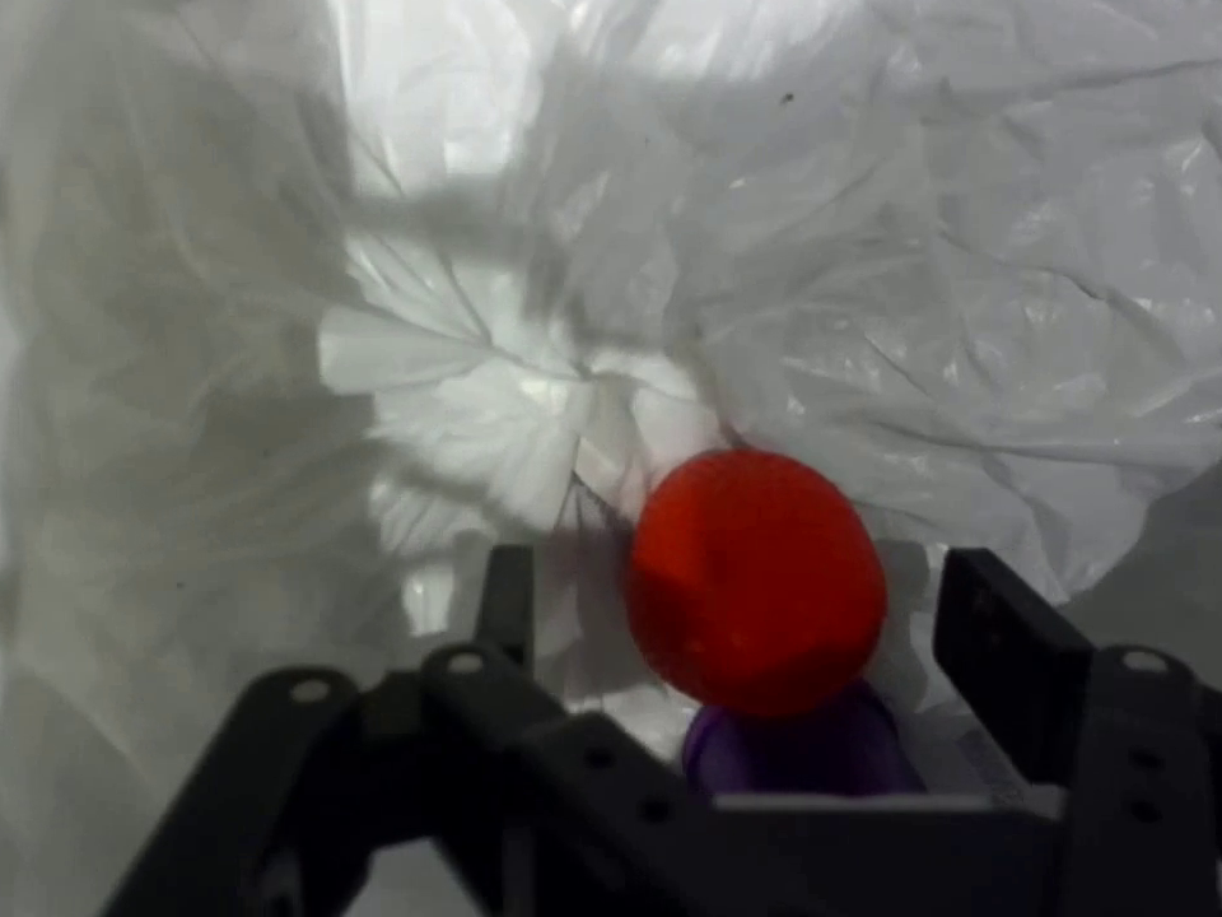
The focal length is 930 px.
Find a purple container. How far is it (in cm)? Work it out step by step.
Location: (826, 753)
Opposite edges: (683, 748), (896, 737)
Size in pixels = √((896 - 683)² + (748 - 737)²) = 213 px
Physical size ≈ 4.1 cm
Depth = focal length × physical size / size in pixels = 930 × 4.1 / 213 = 17.9 cm
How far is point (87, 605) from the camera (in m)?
0.182
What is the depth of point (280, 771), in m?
0.097
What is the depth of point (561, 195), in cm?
16.0
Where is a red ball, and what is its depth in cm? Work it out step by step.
Location: (752, 581)
Opposite edges: (632, 552), (884, 615)
Size in pixels = √((884 - 632)² + (615 - 552)²) = 260 px
Physical size ≈ 4.3 cm
Depth = focal length × physical size / size in pixels = 930 × 4.3 / 260 = 15.4 cm
